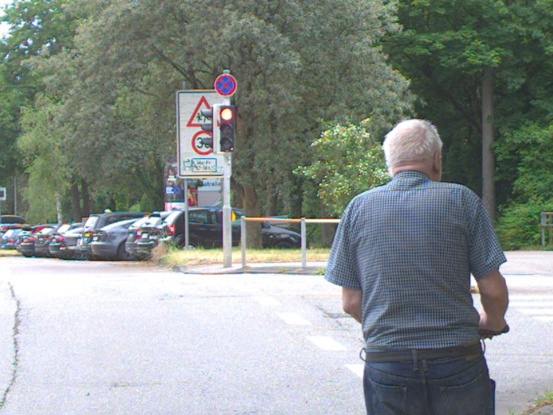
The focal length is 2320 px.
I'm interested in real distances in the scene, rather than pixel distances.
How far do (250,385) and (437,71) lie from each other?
4555 cm

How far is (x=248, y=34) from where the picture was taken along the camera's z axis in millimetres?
50135

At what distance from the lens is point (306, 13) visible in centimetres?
5119

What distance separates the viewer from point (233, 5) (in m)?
51.2

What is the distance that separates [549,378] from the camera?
1979 cm

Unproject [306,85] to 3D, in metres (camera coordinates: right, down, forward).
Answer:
(0.65, -2.65, 51.09)

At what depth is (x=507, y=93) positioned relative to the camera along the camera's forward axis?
62469 millimetres

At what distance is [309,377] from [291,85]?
105ft

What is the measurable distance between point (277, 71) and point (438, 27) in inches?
449

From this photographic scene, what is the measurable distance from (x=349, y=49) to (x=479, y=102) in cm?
1229

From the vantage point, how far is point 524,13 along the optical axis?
199ft

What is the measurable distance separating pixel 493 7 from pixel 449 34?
53.4 inches

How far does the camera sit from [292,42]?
51.0 m

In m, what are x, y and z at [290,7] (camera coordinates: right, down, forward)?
(0.35, -4.78, 56.05)

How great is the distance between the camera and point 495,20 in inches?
2386

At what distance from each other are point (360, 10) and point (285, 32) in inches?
72.2

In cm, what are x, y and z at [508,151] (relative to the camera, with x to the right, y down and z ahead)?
(625, -149, 6255)

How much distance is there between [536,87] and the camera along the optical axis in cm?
6427
